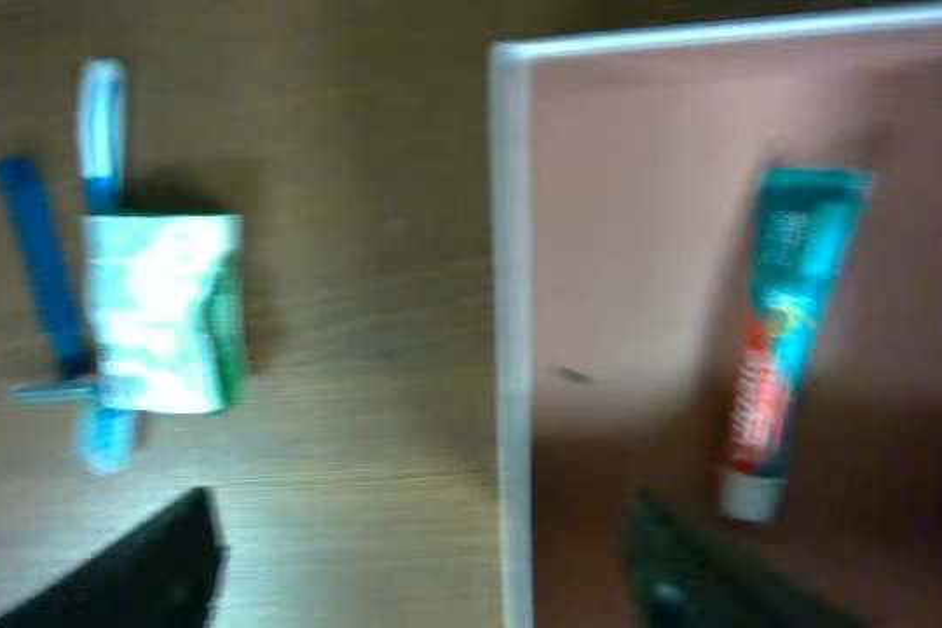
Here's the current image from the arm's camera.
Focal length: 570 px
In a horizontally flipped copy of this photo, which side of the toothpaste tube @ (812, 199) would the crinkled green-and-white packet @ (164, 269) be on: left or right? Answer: right
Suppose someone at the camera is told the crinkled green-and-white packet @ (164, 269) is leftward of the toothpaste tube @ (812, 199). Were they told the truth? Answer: yes
